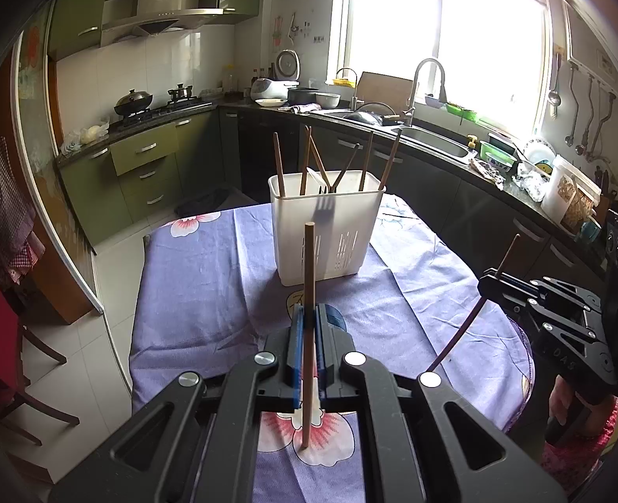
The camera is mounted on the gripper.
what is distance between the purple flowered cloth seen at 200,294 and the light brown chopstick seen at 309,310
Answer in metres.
0.287 metres
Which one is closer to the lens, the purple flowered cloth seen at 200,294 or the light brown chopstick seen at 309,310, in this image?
the light brown chopstick
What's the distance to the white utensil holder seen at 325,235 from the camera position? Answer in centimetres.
31.8 centimetres
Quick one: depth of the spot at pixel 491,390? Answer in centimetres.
23.2 centimetres
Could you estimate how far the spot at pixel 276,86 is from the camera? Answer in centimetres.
132.0 centimetres
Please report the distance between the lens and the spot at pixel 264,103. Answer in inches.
49.8 inches
